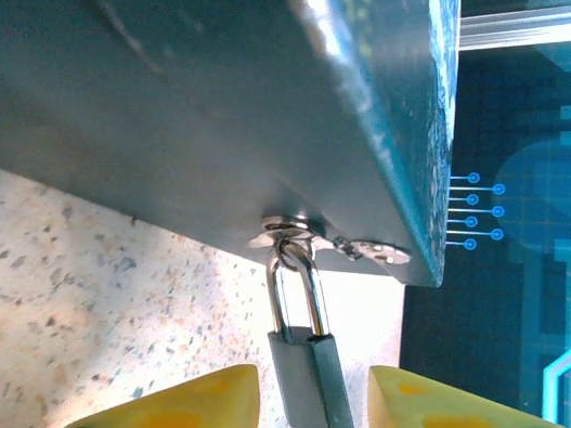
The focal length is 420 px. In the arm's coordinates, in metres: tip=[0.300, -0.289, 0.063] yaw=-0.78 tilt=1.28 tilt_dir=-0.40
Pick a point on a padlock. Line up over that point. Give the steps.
Padlock: pixel (305, 352)
Where the gripper would land: (312, 387)
Gap right in the image: about 0.003 m
Gap up in the image: about 0.007 m
Image right, in the arm's axes = (cos(yaw), sin(yaw)) = (cos(-0.78), sin(-0.78)) = (0.711, -0.703)
Image up, in the arm's axes = (-sin(yaw), cos(yaw)) = (0.703, 0.711)
Move = gap right * image right + gap up * image up = 0.003 * (0.711, -0.703) + 0.007 * (0.703, 0.711) = (0.007, 0.003) m
New position = tip + move = (0.300, -0.289) + (0.007, 0.003) = (0.307, -0.286) m
Length of the move = sqrt(0.007^2 + 0.003^2) = 0.008 m
Lined up before moving (within 0.02 m)? 0.008 < 0.02, so yes
